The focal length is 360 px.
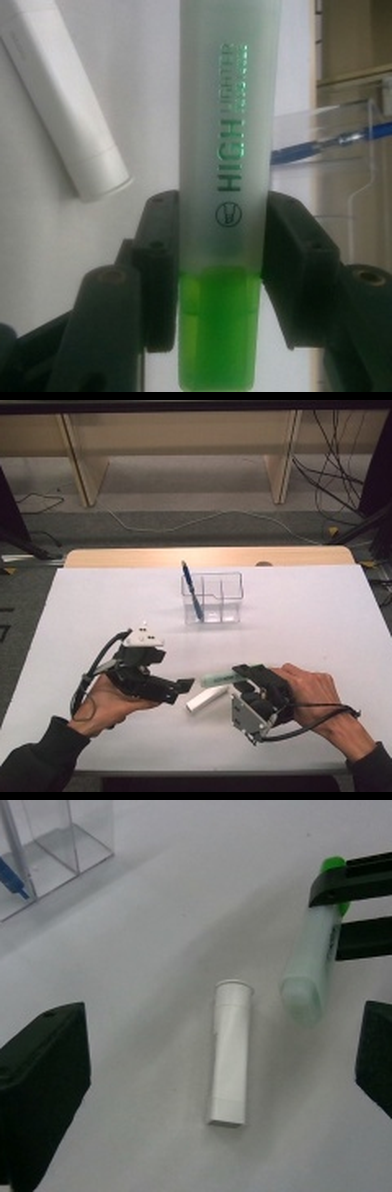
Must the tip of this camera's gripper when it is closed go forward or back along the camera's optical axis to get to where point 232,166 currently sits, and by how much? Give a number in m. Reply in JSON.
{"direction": "back", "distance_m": 0.036}

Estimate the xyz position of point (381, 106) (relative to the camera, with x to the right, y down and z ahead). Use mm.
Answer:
(798, -384, 1538)

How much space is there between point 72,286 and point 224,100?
12.6 centimetres

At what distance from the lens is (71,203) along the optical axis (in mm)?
165

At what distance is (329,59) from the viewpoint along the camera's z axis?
1.711 m

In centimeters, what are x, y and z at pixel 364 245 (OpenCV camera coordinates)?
(73.9, 21.8, 156.2)

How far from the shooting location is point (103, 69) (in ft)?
0.604

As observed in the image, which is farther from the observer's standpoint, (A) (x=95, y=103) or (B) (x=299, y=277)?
(A) (x=95, y=103)

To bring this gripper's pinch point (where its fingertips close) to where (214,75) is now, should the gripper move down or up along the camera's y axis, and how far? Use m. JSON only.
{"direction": "up", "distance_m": 0.031}

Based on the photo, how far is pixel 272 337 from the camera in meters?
0.342

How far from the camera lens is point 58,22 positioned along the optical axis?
13.9 cm

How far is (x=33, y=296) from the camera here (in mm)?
147

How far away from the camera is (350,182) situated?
254 millimetres

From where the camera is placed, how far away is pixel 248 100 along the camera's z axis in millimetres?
74

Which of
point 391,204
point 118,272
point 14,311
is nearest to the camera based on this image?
point 118,272

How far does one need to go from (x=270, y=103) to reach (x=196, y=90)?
0.053 feet

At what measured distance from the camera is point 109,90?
0.614 feet

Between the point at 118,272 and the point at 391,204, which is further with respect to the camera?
the point at 391,204

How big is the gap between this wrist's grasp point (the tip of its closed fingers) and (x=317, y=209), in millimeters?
174

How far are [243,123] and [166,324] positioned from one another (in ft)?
0.144

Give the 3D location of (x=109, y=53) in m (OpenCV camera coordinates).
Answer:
(-0.046, -0.076, 0.188)

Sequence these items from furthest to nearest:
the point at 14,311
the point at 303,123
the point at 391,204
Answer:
the point at 391,204 → the point at 303,123 → the point at 14,311

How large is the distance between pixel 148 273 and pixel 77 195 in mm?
112

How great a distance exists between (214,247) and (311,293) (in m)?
0.023

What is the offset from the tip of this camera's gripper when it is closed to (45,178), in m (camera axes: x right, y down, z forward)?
(-0.073, -0.014, 0.041)

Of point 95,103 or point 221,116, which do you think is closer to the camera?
point 221,116

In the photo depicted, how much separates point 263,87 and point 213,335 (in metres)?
0.057
